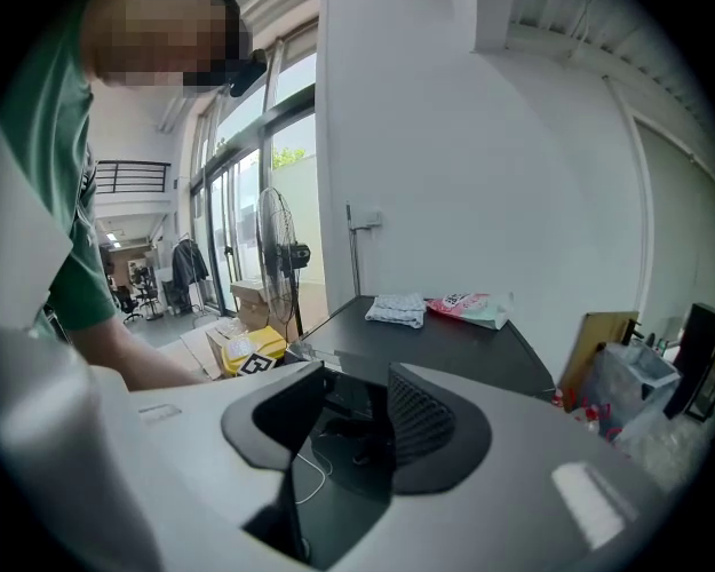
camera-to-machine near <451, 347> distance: 35 centimetres.
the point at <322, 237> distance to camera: 109 centimetres.
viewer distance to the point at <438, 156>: 71 centimetres.
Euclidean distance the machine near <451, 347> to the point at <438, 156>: 91 centimetres.
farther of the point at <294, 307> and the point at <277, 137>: The point at <277, 137>.
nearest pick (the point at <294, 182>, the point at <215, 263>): The point at <294, 182>.
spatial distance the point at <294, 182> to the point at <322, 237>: 84 centimetres.
